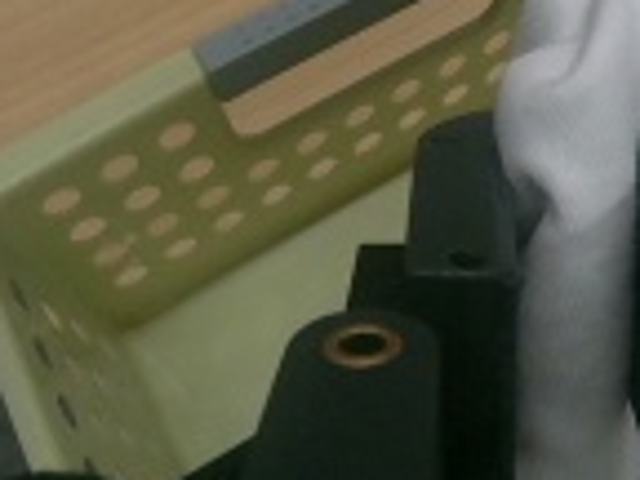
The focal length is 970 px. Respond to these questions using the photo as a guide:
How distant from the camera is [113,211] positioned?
0.817 ft

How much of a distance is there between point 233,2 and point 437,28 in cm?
7.4

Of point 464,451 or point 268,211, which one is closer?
point 464,451

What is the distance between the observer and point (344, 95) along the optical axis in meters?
0.259

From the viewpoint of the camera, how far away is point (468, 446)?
0.080 meters

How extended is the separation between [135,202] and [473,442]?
18.3 centimetres

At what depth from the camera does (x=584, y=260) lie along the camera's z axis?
0.086m

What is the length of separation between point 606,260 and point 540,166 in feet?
0.035

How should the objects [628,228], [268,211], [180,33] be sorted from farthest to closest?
[180,33] > [268,211] > [628,228]

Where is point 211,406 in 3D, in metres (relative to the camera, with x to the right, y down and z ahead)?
(-0.029, 0.046, 0.283)

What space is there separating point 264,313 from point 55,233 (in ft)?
0.231

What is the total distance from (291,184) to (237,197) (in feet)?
0.054

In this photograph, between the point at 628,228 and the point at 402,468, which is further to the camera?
the point at 628,228

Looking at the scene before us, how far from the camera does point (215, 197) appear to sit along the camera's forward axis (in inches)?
10.47

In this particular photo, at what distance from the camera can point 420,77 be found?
0.876 ft

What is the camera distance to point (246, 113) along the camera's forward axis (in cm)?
30.1

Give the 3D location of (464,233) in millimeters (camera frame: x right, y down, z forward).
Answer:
(12, -1, 82)

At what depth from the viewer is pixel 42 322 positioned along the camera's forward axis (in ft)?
0.772

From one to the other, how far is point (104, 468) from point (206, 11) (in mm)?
174

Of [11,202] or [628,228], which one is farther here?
[11,202]

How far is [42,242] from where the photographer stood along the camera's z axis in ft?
0.793

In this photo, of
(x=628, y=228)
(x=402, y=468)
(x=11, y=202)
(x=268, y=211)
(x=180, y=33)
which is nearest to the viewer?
(x=402, y=468)

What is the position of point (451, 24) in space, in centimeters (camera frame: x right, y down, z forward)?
(4.3, -7.1, 30.9)
